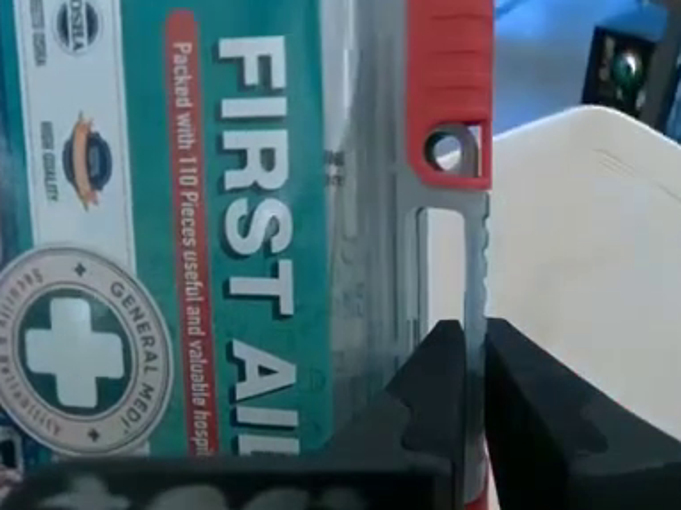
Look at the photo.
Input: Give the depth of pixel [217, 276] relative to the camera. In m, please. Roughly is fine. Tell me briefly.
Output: The z-distance from the camera to pixel [217, 276] is 0.11 m.
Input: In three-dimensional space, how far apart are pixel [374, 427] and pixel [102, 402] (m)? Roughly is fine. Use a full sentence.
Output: The real-world distance between pixel [374, 427] and pixel [102, 402] is approximately 0.07 m.
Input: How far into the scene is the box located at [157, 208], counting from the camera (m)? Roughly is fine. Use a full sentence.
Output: From where the picture was taken, the box located at [157, 208] is about 0.11 m away.
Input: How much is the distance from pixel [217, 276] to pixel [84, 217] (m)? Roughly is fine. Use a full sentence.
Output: Measured in 3D, the distance from pixel [217, 276] to pixel [84, 217] is 0.03 m.
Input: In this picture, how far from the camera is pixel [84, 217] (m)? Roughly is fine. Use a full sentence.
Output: As far as I can tell, pixel [84, 217] is 0.11 m from the camera.
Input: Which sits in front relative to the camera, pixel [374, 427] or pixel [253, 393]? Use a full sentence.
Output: The nearer to the camera, of pixel [374, 427] and pixel [253, 393], is pixel [374, 427].
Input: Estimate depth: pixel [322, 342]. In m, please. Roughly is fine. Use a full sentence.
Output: Seen from the camera, pixel [322, 342] lies at a depth of 0.10 m.
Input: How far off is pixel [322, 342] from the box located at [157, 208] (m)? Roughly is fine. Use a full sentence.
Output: The segment joining the box located at [157, 208] and pixel [322, 342] has a length of 0.04 m.
